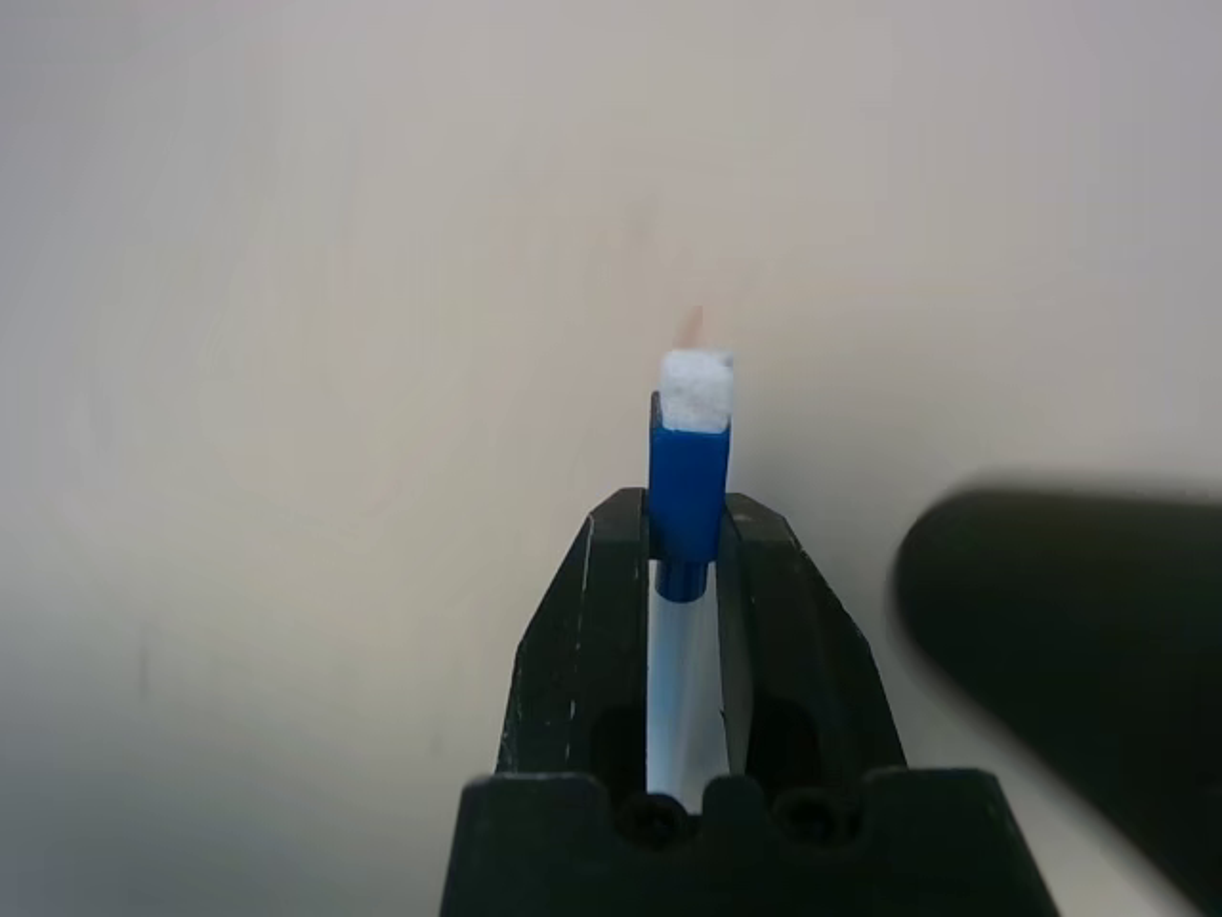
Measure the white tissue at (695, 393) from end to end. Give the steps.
Physical size: about 1.2 cm
Endpoints: (695, 350), (695, 430)
Size in pixels = 430 - 350 = 80 px
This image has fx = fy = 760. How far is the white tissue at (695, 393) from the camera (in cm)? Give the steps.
Distance from the camera = focal length * physical size / size in pixels = 760 * 1.2 / 80 = 11.4 cm
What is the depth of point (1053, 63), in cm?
19.6
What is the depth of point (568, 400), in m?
0.19
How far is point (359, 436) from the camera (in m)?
0.19
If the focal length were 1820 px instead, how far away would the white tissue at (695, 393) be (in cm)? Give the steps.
Distance from the camera = focal length * physical size / size in pixels = 1820 * 1.2 / 80 = 27.3 cm
